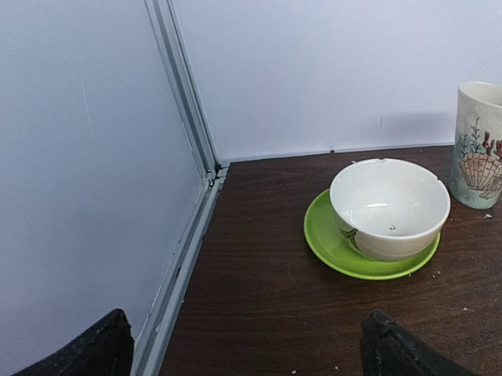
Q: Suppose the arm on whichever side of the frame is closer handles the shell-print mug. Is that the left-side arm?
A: no
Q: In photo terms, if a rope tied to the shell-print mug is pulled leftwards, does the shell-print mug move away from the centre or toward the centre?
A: toward the centre
